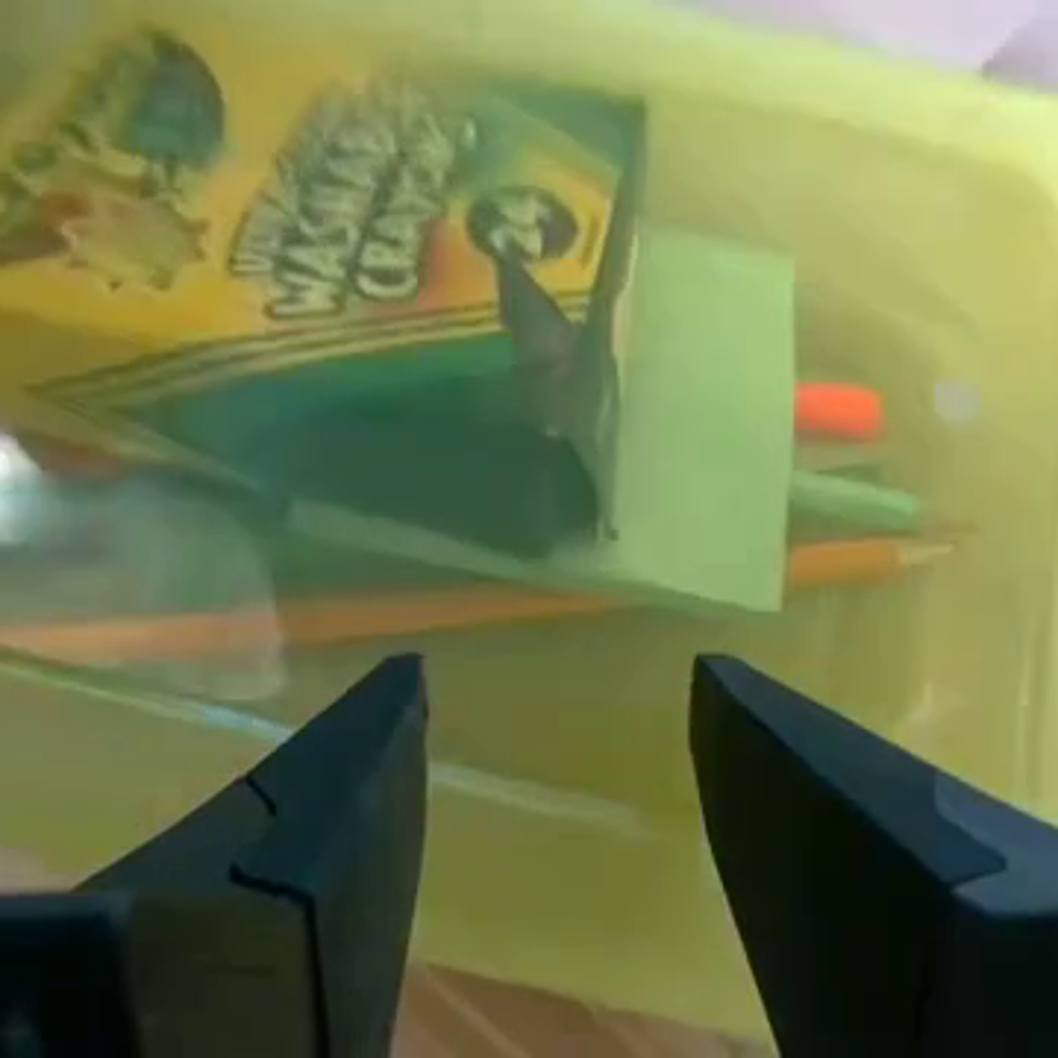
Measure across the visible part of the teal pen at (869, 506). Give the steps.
Real size ~ 2.5 cm
Edges: (792, 488), (921, 518)
Apparent size = sqrt((921 - 792)**2 + (518 - 488)**2) = 132 px
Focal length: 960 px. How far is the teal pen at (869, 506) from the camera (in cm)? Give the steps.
Depth = focal length * real size / apparent size = 960 * 2.5 / 132 = 18.2 cm
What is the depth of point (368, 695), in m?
0.093
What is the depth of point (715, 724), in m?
0.096
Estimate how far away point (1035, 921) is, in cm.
5.1
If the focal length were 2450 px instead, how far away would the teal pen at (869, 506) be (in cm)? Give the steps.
Depth = focal length * real size / apparent size = 2450 * 2.5 / 132 = 46.4 cm
